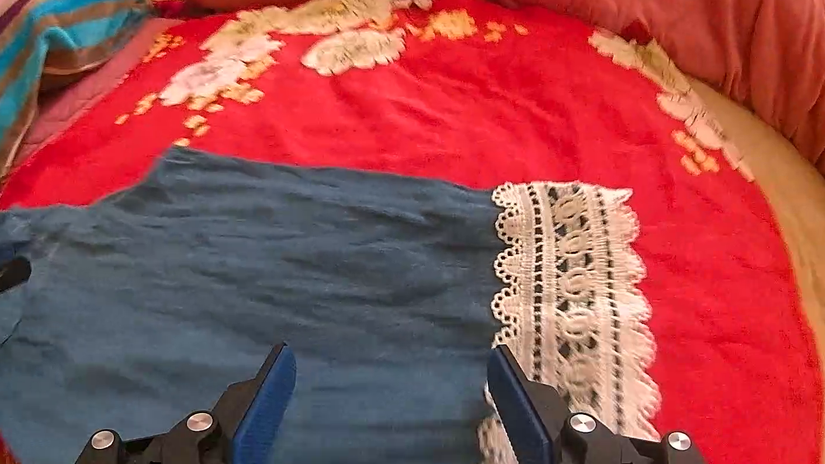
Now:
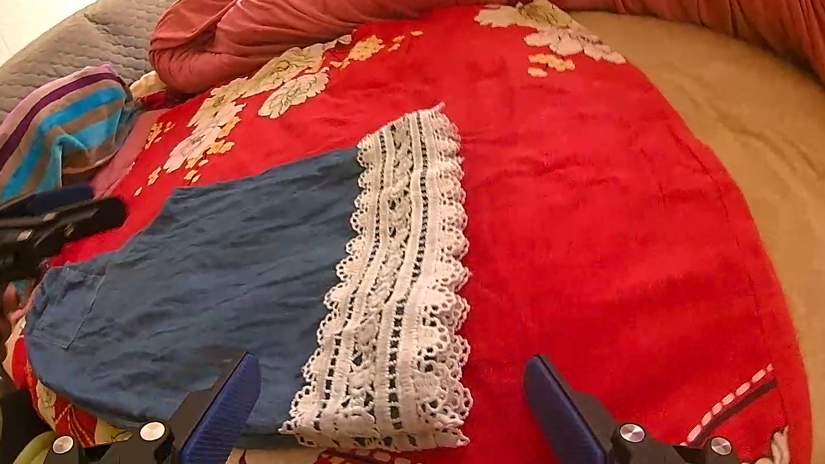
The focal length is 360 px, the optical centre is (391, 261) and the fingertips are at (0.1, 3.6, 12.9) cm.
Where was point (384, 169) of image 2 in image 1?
[540, 263]
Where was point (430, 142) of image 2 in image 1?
[619, 252]
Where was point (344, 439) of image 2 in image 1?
out of view
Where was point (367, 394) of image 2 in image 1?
out of view
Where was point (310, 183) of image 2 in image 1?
[408, 233]
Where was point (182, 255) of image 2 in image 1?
[173, 280]
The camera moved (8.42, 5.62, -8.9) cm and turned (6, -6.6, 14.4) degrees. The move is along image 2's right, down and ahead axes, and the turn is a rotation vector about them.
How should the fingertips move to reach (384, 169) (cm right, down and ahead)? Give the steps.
Same point in image 1: (540, 263)
Lens distortion: small
Corrected for the turn = (540, 263) rotated by (-6, 6.6, -14.4) degrees = (591, 257)
Parallax in x = 591 − 384 = 207 px
Pixels from centre = 591 − 391 = 200 px
Depth = (focal length × move right − pixels from centre × move ahead) ÷ parallax = (360 × 8.42 − 200 × (-8.9)) ÷ 207 = (3031.2 − (-1780)) ÷ 207 = 4811.2 ÷ 207 = 23.2 cm
Right of the camera = (x − centre x) × depth ÷ focal length = (384 − 391) × 23.2 ÷ 360 = -0.5 cm
Down from the camera = (y − centre y) × depth ÷ focal length = (169 − 261) × 23.2 ÷ 360 = -5.9 cm
Offset = (right, down, depth) − fingertips = (-0.5, -5.9, 23.2) − (0.1, 3.6, 12.9) = (-0.6, -9.5, 10.3) cm
Between the fingers? no
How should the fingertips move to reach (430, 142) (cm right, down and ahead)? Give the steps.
Same point in image 1: (619, 252)
Lens distortion: too large to triangulate
Depth ≈ 21.0 cm
Right of the camera ≈ 2.3 cm
Down from the camera ≈ -7.2 cm
Offset = (right, down, depth) − fingertips = (2.3, -7.2, 21.0) − (0.1, 3.6, 12.9) = (2.2, -10.8, 8.1) cm
Between the fingers? no
